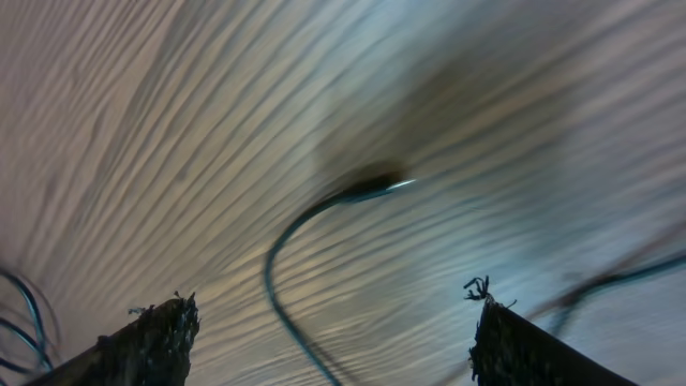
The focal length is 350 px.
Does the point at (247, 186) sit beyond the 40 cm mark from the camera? No
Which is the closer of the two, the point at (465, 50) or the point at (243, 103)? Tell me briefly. The point at (465, 50), by the look of it.
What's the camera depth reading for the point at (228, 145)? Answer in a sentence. I'd estimate 18.8 cm.
